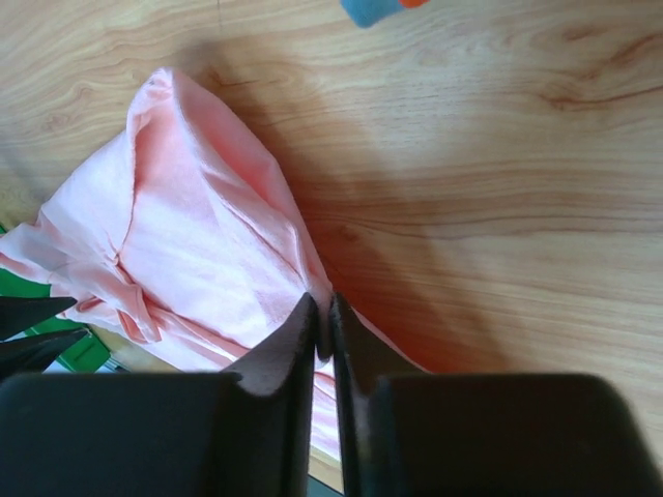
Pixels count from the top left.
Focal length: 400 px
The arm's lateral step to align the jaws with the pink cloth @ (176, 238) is 94mm left.
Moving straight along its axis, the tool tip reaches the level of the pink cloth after 87mm.
